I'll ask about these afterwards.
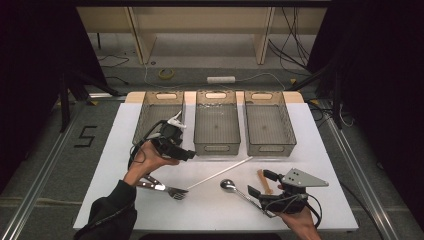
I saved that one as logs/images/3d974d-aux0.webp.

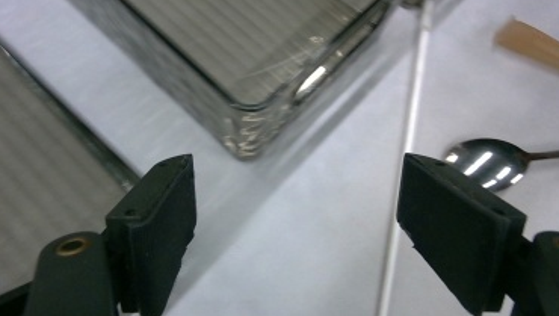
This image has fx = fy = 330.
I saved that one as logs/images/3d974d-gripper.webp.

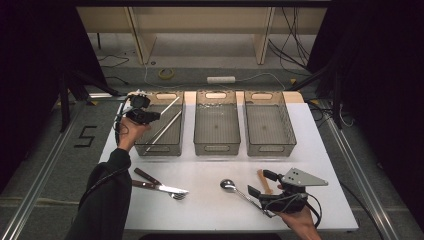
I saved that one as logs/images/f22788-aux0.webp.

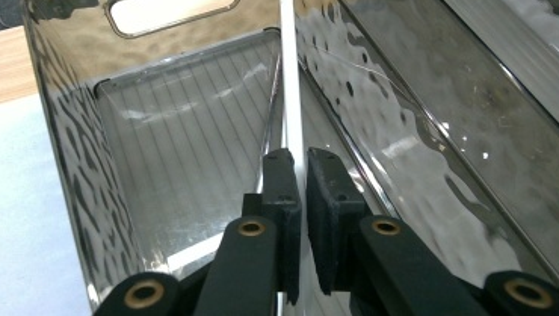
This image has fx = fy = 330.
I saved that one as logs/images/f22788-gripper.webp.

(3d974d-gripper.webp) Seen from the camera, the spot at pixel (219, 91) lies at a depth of 13.8 centimeters.
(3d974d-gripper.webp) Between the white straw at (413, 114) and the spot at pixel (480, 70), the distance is 7.2 centimeters.
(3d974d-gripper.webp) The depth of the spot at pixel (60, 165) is 19.4 centimeters.
